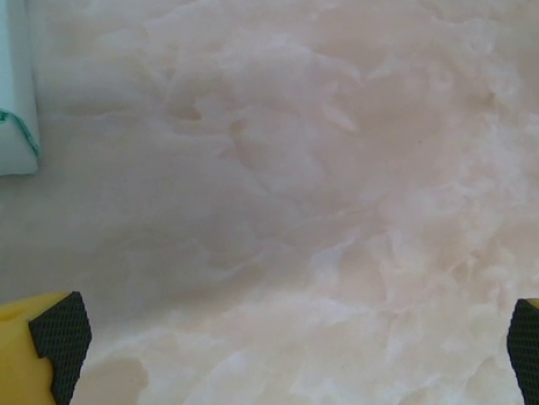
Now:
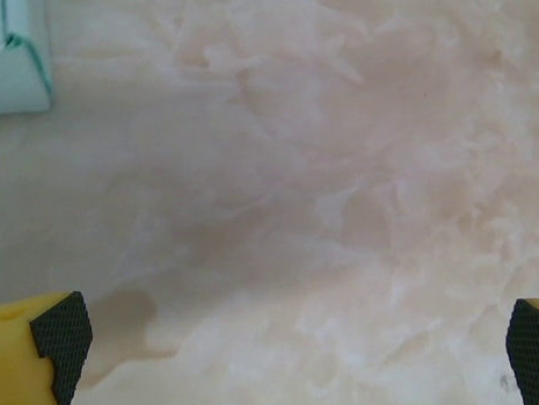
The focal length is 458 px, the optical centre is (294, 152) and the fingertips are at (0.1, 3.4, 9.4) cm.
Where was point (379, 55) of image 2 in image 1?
[373, 101]
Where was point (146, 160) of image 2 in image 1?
[138, 220]
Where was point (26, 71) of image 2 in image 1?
[12, 139]
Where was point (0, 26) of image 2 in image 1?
out of view
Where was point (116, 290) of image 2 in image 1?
[107, 360]
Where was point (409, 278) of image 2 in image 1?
[405, 332]
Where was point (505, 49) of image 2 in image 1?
[499, 91]
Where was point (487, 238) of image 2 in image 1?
[483, 287]
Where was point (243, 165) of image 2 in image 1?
[237, 221]
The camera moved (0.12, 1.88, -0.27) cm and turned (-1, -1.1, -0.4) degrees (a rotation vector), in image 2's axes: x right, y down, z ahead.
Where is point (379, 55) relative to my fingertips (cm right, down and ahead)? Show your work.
Match in image 1: (373, 101)
Lens distortion: small
Without the rotation = (373, 101) rotated by (1, 1.1, 0.4) degrees = (383, 93)
Parallax in y = 93 - 55 = 38 px
Pixels from centre = 93 - 152 = -59 px
Depth = (focal length * move down - pixels from centre * move ahead) / parallax = (458 * 1.88 - (-59) * (-0.27)) / 38 = (861.04 - 15.93) / 38 = 845.11 / 38 = 22.2 cm
Right of the camera = (x - centre x) * depth / focal length = (379 - 294) * 22.2 / 458 = 4.1 cm
Down from the camera = (y - centre y) * depth / focal length = (55 - 152) * 22.2 / 458 = -4.7 cm
Offset = (right, down, depth) - fingertips = (4.1, -4.7, 22.2) - (0.1, 3.4, 9.4) = (4.0, -8.1, 12.8) cm
Between the fingers? no
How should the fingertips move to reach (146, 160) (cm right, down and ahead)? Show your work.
Match in image 1: (138, 220)
Lens distortion: small
Without the rotation = (138, 220) rotated by (1, 1.1, 0.4) degrees = (148, 210)
Parallax in y = 210 - 160 = 50 px
Pixels from centre = 210 - 152 = 58 px
Depth = (focal length * move down - pixels from centre * move ahead) / parallax = (458 * 1.88 - 58 * (-0.27)) / 50 = (861.04 - (-15.66)) / 50 = 876.7 / 50 = 17.5 cm
Right of the camera = (x - centre x) * depth / focal length = (146 - 294) * 17.5 / 458 = -5.7 cm
Down from the camera = (y - centre y) * depth / focal length = (160 - 152) * 17.5 / 458 = 0.3 cm
Offset = (right, down, depth) - fingertips = (-5.7, 0.3, 17.5) - (0.1, 3.4, 9.4) = (-5.8, -3.1, 8.1) cm
Between the fingers? no
